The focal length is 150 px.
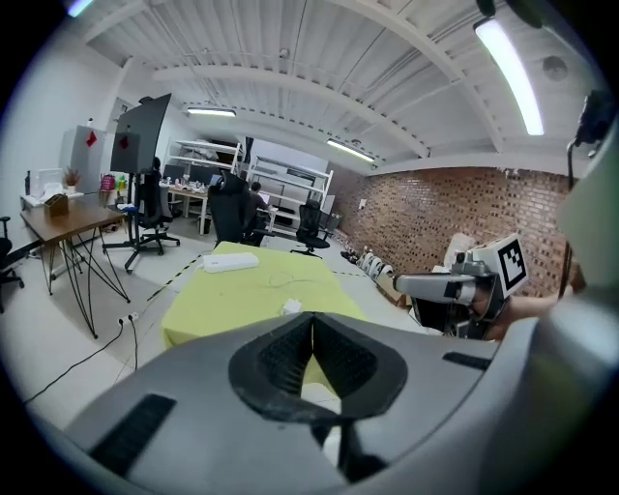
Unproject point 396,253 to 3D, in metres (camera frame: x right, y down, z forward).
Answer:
(1.753, 0.213, 2.723)

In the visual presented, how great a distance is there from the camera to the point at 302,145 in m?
3.506

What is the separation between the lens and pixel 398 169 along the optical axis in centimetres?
297.5

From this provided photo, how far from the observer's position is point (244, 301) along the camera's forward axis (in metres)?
0.402

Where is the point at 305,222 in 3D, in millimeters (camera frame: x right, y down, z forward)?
(-94, -380, 2660)

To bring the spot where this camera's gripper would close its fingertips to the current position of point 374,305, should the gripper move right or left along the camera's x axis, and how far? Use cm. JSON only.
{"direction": "right", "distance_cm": 93.0}

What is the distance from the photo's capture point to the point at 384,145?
9.521 feet

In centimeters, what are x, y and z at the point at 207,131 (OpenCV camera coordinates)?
(-301.5, -330.7, 309.9)

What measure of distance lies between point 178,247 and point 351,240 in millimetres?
4285

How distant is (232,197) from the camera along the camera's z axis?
1188 millimetres

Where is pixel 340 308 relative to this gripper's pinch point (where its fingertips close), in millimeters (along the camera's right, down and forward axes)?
(103, 185, 386)

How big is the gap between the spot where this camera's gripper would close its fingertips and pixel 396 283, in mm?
120

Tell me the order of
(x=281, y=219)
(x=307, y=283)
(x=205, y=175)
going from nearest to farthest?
(x=307, y=283), (x=205, y=175), (x=281, y=219)

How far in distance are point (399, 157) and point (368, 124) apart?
1.359m

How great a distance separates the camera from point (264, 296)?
0.453 metres

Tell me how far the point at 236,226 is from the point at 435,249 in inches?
109.88

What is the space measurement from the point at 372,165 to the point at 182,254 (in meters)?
5.075

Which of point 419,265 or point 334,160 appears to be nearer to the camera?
point 419,265

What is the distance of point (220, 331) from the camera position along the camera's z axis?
0.922ft

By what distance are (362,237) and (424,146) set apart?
2695 millimetres

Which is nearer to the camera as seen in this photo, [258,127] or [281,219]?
[258,127]

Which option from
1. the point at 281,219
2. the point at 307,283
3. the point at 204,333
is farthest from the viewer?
the point at 281,219

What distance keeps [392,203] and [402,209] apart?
1.335 feet

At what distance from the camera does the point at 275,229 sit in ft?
11.860

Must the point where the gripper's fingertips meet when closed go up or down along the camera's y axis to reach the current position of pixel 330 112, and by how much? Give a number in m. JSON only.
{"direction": "up", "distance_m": 2.625}

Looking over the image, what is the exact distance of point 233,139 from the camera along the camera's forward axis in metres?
3.916

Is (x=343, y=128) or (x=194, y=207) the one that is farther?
(x=194, y=207)
